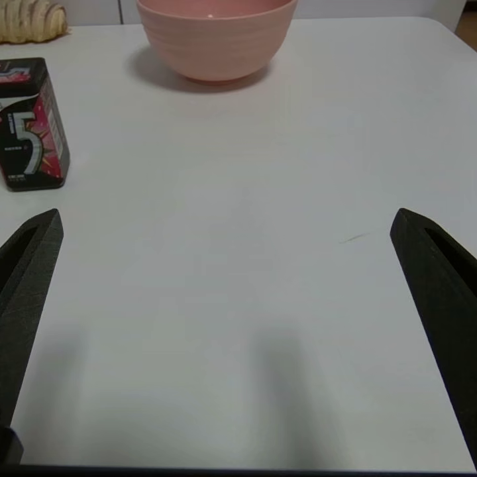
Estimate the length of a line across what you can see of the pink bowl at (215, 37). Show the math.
Real size ≈ 12.3 cm
Edges: (149, 41), (283, 41)
Size in the image = 283 − 149 = 134 px
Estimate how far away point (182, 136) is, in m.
0.355
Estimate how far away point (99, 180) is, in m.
0.316
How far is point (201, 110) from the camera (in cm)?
38.7
